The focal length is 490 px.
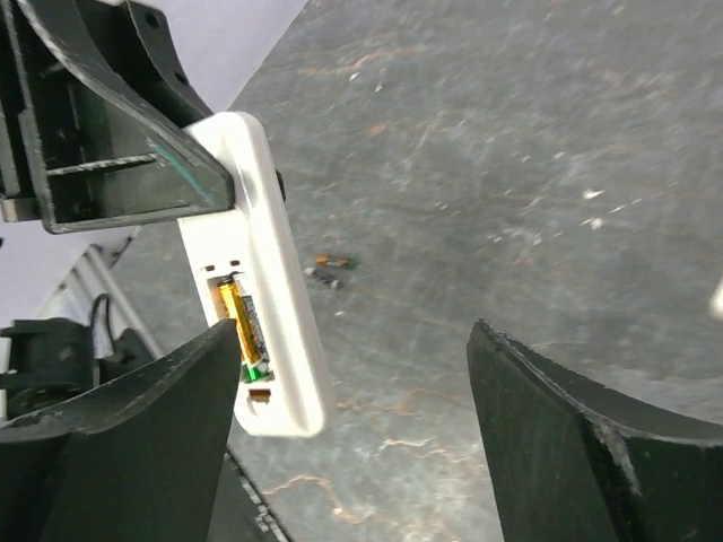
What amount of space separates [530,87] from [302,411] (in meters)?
0.363

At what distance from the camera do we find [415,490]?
0.346 m

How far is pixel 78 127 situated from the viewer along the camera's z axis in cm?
19.8

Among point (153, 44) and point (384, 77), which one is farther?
point (384, 77)

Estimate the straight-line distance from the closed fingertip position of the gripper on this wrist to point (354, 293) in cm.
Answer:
29.2

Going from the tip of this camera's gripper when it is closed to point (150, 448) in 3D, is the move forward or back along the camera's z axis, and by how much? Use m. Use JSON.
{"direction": "back", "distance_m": 0.066}

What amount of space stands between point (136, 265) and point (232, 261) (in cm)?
51.5

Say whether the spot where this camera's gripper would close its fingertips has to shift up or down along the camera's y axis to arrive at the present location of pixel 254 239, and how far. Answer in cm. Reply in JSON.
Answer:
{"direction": "up", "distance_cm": 2.9}

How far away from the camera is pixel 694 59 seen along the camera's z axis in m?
0.363

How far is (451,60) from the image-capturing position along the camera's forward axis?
492mm

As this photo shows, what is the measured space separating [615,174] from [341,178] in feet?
0.838

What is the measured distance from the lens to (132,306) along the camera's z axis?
61.0cm

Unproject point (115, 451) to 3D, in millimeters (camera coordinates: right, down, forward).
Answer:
(-37, 27, 72)

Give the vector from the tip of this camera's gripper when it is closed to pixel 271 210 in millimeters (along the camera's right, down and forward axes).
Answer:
(-32, -40, 35)

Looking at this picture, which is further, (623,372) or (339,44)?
(339,44)

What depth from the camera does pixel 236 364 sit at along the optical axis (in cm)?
14.2

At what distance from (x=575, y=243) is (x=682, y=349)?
0.324 feet

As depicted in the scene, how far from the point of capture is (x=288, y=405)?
0.193 metres

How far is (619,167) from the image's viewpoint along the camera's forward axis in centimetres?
36.1

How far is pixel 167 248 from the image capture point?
61.8 centimetres

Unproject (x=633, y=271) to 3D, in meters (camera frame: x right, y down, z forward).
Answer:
(0.183, 0.000, 0.328)

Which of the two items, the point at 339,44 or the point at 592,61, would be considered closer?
the point at 592,61

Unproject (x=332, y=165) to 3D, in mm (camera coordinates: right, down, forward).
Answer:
(-31, -112, 521)

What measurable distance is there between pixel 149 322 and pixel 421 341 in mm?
356

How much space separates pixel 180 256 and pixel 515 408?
0.559 metres

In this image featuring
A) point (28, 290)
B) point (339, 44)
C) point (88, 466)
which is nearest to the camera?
point (88, 466)

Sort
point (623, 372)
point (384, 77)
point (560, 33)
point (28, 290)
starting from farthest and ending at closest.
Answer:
point (28, 290) → point (384, 77) → point (560, 33) → point (623, 372)
